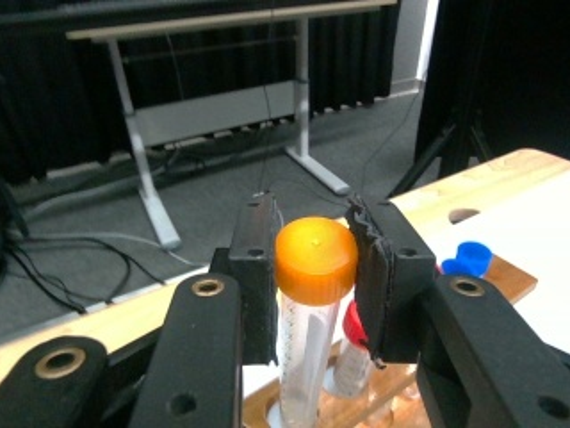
What's the distance from my viewpoint to the spot at pixel (202, 139)?

2.17 m

Let me know the depth of the orange screw cap located at (314, 261).

0.09 m

Please report the distance between the lens and the spot at pixel (487, 366).

0.05 m

